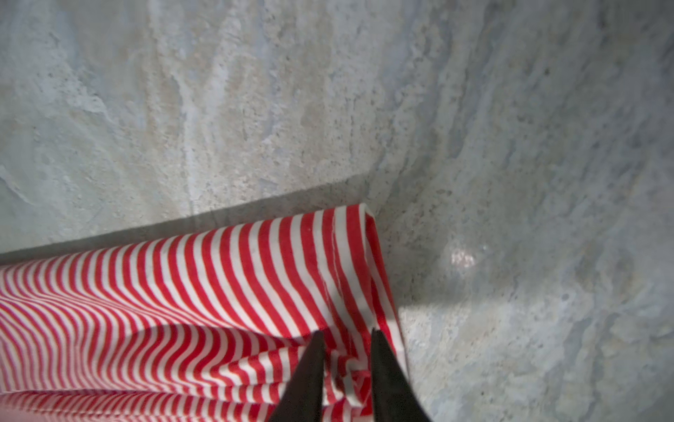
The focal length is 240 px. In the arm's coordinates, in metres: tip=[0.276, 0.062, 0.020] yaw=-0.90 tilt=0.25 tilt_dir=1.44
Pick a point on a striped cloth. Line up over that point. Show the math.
Striped cloth: pixel (167, 328)
Going straight down, the gripper lands at: (342, 344)
Offset right in the picture: about -0.088 m
Offset up in the picture: about -0.011 m (measured in the arm's xy plane; from this camera angle, the point appears above the landing spot)
Picture right, in the arm's axes = (cos(yaw), sin(yaw)) = (cos(-0.90), sin(-0.90)) = (0.622, -0.783)
Picture up, in the arm's axes = (-sin(yaw), cos(yaw)) = (0.783, 0.622)
Move = offset right * picture right + offset up * picture up = -0.088 * (0.622, -0.783) + (-0.011) * (0.783, 0.622) = (-0.063, 0.062) m
New position = tip + move = (0.276, 0.062) + (-0.063, 0.062) = (0.213, 0.124) m
Length of the move = sqrt((-0.063)^2 + 0.062^2) = 0.088 m
Already lined up (within 0.02 m)? 0.088 >= 0.02, so no
